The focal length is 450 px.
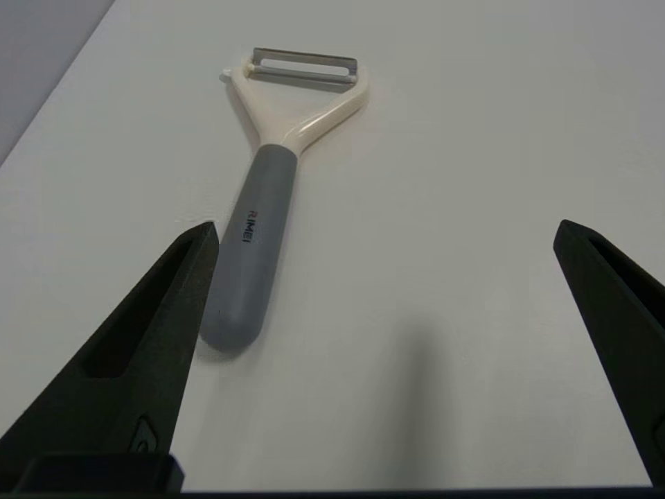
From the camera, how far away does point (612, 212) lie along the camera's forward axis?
0.655ft

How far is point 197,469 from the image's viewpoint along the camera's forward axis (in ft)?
0.544

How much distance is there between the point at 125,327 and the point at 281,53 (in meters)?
0.189

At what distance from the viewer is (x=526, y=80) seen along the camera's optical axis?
0.231m

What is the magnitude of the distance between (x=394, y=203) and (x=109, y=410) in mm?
157

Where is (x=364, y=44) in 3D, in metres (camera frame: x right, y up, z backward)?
(0.017, 0.111, -0.243)

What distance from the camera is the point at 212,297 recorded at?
6.58 inches

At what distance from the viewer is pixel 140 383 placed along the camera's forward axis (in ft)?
0.244

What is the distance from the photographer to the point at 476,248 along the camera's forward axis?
19.6 cm

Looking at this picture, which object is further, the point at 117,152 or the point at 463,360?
the point at 117,152

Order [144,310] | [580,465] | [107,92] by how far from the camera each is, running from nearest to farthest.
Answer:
[144,310], [580,465], [107,92]

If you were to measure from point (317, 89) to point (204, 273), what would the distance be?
152 mm

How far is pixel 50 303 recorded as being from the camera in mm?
193

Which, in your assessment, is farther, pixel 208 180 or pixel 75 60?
pixel 75 60

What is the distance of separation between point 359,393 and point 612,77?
211mm

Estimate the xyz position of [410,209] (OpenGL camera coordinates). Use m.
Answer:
(0.036, 0.018, -0.204)

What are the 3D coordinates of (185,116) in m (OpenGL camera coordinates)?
(-0.073, 0.067, -0.229)

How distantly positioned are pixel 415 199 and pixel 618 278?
122 millimetres

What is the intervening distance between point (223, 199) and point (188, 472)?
0.373 feet

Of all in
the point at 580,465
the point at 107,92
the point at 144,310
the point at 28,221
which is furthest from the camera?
the point at 107,92

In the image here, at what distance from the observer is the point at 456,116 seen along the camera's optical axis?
0.223m

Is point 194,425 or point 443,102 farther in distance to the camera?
point 443,102

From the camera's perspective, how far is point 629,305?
0.084 meters
